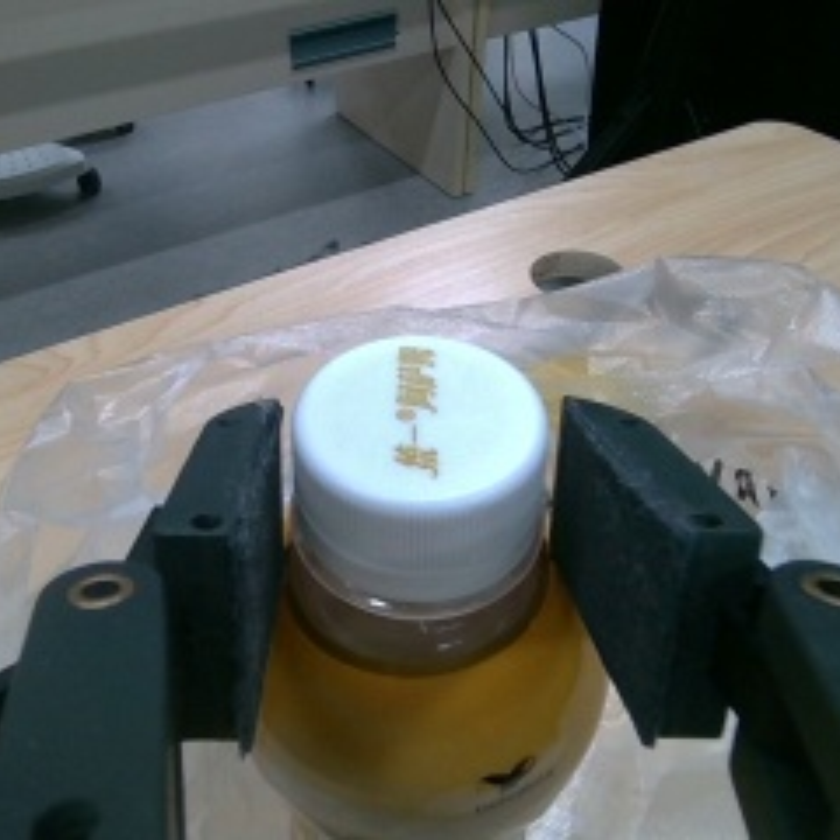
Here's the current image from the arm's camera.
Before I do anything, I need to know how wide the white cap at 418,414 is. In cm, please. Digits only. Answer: 2.3
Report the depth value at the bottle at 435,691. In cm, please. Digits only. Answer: 8.2
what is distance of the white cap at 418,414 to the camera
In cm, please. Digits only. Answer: 7.4
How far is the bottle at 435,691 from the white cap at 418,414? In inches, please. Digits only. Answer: 1.2
